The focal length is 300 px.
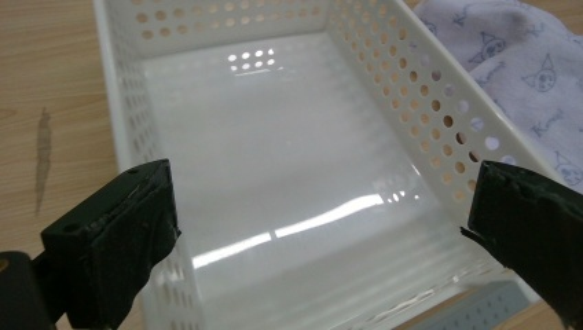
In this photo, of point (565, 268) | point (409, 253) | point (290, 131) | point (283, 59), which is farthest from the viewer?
point (283, 59)

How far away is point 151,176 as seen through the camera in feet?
0.25

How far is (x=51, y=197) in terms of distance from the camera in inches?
7.93

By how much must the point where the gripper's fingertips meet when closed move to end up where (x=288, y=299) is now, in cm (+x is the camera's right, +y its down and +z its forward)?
(-1.2, 7.8, 7.4)

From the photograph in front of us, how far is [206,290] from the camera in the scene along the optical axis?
18.3 centimetres

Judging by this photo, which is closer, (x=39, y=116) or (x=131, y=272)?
(x=131, y=272)

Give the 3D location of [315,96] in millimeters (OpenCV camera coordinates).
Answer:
(24, -63, 276)

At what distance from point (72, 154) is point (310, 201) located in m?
0.18

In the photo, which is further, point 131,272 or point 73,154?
point 73,154

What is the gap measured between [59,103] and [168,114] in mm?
87

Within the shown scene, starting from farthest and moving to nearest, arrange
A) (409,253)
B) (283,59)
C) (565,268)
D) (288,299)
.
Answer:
(283,59) → (409,253) → (288,299) → (565,268)

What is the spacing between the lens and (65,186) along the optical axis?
206 mm

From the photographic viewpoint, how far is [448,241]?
220mm

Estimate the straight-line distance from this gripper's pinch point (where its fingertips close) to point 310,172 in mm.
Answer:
123

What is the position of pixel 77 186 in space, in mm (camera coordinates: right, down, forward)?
(-149, 15, 207)

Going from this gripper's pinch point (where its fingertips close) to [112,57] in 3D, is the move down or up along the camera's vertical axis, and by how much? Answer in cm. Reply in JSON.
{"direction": "up", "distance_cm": 6.6}

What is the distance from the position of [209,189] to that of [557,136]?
27.3cm

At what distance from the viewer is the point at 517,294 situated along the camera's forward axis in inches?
7.92

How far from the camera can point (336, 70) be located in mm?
297

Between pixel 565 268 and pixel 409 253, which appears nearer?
pixel 565 268

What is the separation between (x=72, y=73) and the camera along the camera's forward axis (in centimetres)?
25.6

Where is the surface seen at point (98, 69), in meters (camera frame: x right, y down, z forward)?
(-0.170, -0.084, 0.262)

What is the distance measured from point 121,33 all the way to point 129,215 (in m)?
0.20

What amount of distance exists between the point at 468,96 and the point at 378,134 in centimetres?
8.2

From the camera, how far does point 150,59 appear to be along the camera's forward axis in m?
0.27

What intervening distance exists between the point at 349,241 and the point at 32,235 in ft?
0.68

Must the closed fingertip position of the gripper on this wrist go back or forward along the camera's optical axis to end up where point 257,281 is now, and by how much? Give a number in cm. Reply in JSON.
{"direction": "forward", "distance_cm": 7.7}
